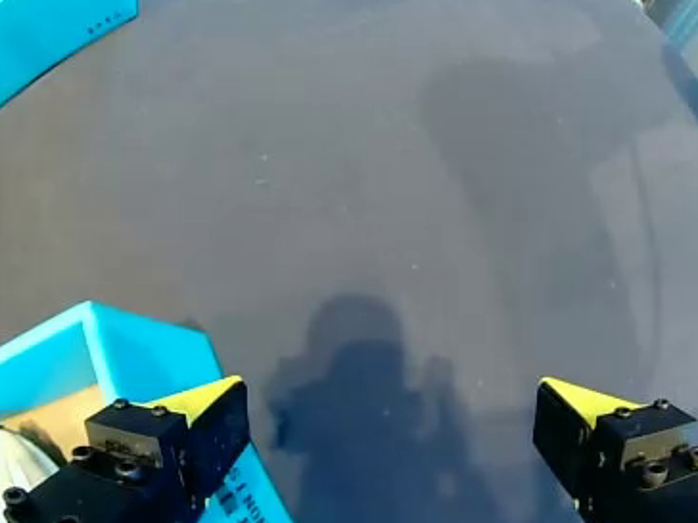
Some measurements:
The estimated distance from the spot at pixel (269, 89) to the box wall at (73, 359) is twenty-eight centimetres.
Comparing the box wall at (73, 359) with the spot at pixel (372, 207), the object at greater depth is the spot at pixel (372, 207).
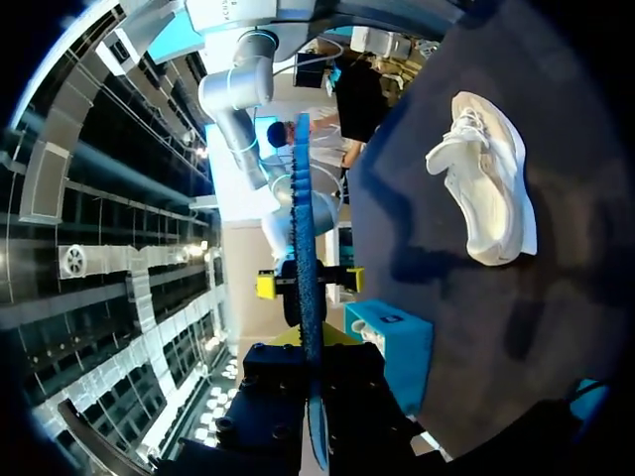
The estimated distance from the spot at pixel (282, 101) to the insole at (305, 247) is two hundred eighty-one centimetres.
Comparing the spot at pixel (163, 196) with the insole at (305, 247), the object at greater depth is the spot at pixel (163, 196).
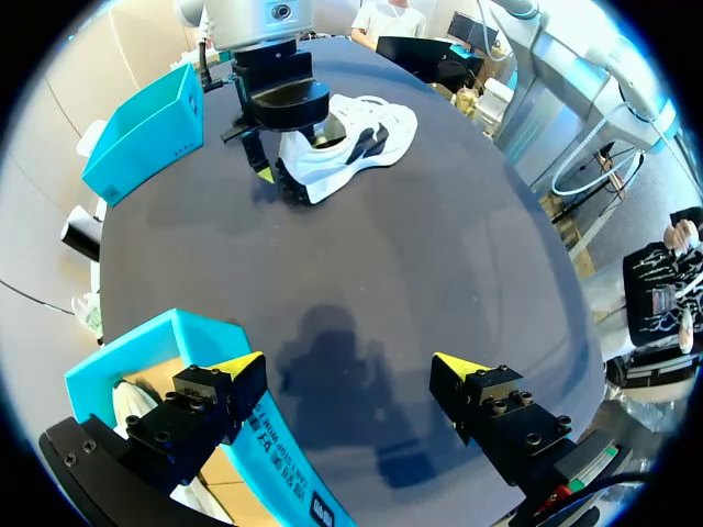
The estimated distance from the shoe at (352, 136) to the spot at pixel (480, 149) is thirty-four centimetres.
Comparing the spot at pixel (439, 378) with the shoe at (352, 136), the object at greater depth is the shoe at (352, 136).
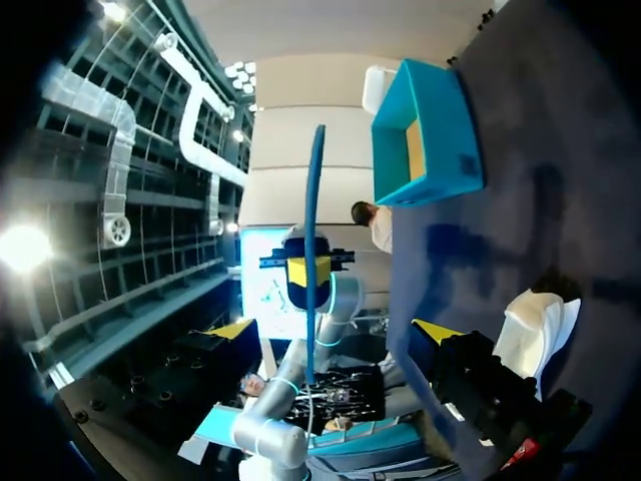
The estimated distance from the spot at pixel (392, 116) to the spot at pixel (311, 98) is one hundred eighty-nine centimetres.
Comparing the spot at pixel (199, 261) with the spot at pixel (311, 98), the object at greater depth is the spot at pixel (199, 261).
